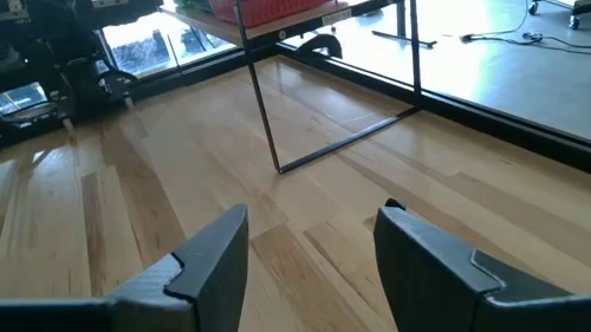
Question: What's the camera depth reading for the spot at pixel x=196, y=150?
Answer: The camera sees the spot at pixel x=196, y=150 at a depth of 497mm.

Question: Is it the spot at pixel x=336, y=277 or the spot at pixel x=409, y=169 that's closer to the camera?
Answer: Of the two, the spot at pixel x=336, y=277 and the spot at pixel x=409, y=169, the one nearest the camera is the spot at pixel x=336, y=277.

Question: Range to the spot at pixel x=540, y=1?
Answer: In this image, the depth of the spot at pixel x=540, y=1 is roughly 3656mm.

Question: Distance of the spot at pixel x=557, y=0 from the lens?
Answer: From the lens, the spot at pixel x=557, y=0 is about 3229mm away.

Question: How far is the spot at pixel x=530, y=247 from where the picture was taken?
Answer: Looking through the camera, the spot at pixel x=530, y=247 is about 285mm away.

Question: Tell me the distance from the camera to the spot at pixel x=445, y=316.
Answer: The spot at pixel x=445, y=316 sits 71mm from the camera.

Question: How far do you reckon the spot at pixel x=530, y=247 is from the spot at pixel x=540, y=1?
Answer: From the spot at pixel x=530, y=247 to the spot at pixel x=540, y=1 it is 4315mm.

